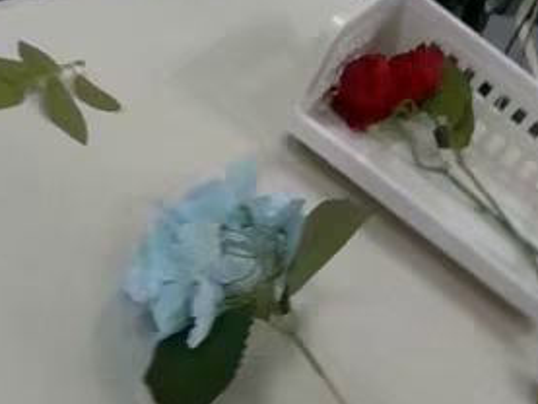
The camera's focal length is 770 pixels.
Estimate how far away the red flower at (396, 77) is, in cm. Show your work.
Physical size ≈ 12.6 cm
Edge pixels: (333, 107), (442, 56)
Size in the image = √((442 - 333)² + (107 - 56)²) = 120 px
Depth = focal length · physical size / size in the image = 770 · 12.6 / 120 = 80.8 cm
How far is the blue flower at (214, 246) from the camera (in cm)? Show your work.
Physical size ≈ 7.8 cm
Edge pixels: (179, 201), (253, 296)
Size in the image = √((253 - 179)² + (296 - 201)²) = 120 px
Depth = focal length · physical size / size in the image = 770 · 7.8 / 120 = 50.0 cm
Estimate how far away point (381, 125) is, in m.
0.831
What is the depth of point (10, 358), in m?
0.445
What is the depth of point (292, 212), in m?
0.539
